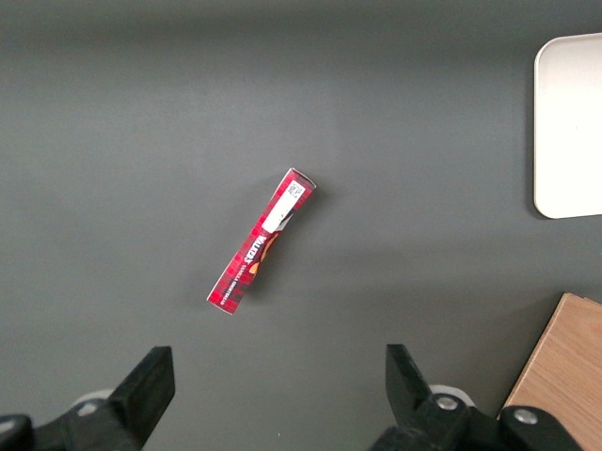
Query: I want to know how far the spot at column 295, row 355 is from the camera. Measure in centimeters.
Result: 60.1 cm
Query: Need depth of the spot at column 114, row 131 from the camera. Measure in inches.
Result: 21.3 in
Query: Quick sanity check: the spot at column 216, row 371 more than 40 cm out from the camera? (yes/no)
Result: yes
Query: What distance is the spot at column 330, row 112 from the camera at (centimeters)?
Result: 53.6 cm
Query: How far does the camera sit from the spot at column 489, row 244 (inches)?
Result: 22.4 in
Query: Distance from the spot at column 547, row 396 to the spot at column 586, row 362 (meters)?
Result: 0.077 m
